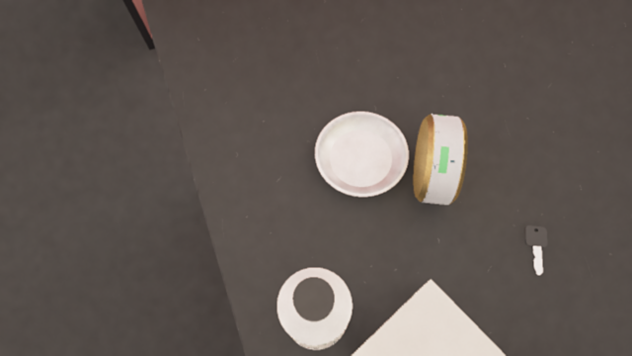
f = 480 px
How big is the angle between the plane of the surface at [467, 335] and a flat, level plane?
0 deg.

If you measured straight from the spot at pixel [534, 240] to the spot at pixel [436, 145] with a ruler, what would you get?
15.0cm.

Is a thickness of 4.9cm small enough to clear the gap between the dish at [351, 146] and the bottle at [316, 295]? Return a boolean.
True

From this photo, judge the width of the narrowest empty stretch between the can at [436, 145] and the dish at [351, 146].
0.8cm.

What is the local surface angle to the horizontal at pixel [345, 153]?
0 deg.

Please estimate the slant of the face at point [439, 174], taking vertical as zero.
47 deg.

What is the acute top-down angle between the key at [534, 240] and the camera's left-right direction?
83 deg.

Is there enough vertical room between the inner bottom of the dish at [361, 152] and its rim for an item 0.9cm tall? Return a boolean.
True

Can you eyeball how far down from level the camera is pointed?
68 deg.

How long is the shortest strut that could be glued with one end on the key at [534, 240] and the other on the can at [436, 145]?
8.2cm.

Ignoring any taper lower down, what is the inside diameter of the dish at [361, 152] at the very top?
9.1cm.

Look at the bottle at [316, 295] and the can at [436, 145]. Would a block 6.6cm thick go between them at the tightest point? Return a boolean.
True

